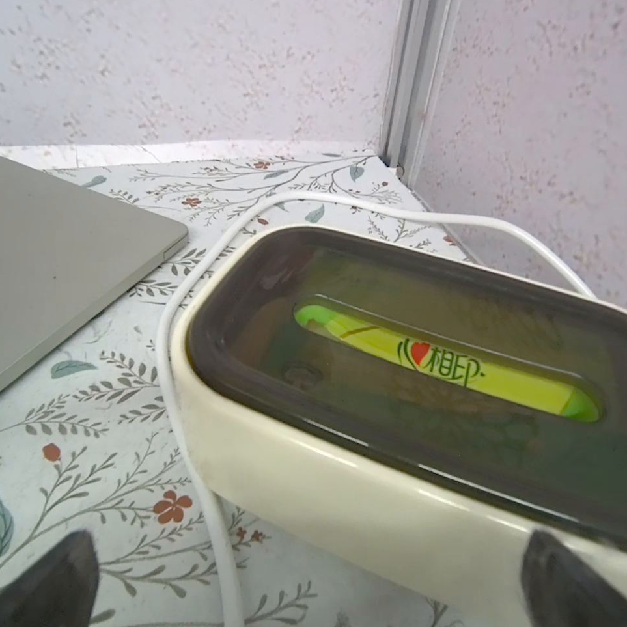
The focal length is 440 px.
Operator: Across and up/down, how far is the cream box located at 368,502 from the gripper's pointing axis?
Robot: 1.8 centimetres right, then 2.6 centimetres down
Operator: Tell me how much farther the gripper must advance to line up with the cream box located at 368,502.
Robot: 3.7 centimetres
